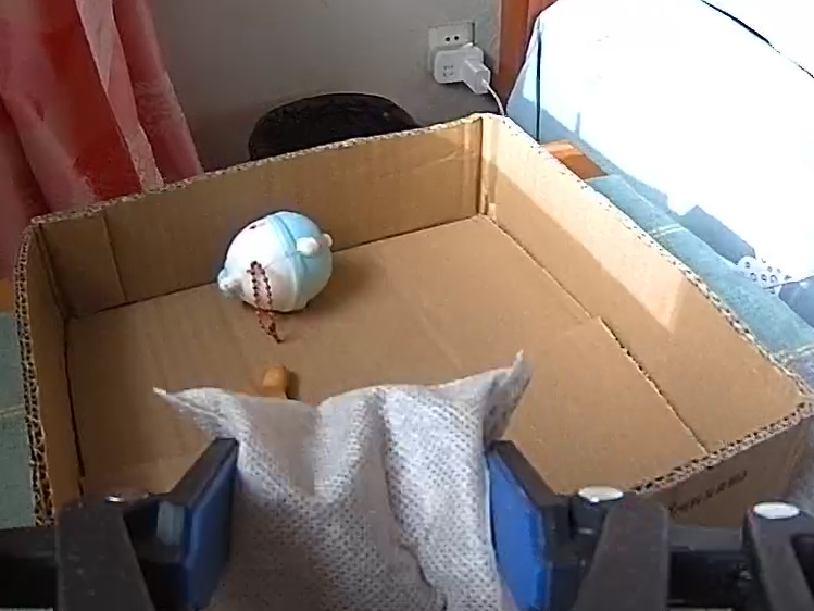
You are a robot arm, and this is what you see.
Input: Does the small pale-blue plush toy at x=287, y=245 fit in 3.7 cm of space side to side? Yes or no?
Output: No
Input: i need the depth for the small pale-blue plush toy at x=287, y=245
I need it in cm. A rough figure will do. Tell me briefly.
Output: Maybe 37 cm.
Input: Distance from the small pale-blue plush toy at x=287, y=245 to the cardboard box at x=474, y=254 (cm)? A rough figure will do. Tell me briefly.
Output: Looks like 11 cm.
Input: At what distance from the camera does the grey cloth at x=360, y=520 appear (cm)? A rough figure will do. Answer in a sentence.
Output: It's 13 cm away.
